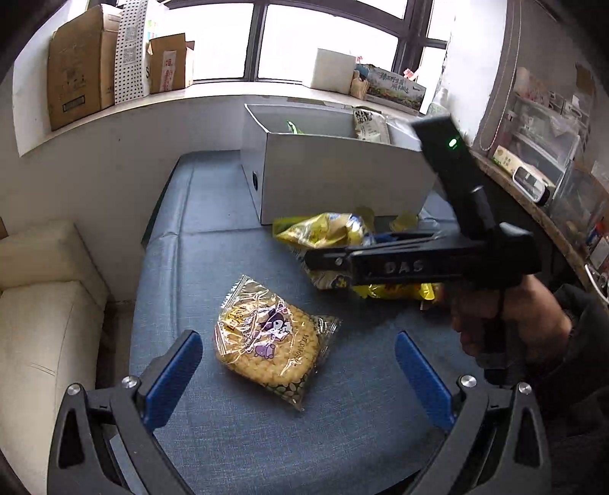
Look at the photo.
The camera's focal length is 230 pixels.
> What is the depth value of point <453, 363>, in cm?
19.1 centimeters
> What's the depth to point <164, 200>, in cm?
31.4 centimeters
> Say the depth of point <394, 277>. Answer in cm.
13.1 centimeters
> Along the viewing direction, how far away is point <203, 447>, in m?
0.119 meters
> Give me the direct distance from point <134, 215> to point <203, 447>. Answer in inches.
23.5 inches
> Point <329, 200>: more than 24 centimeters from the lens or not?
Yes
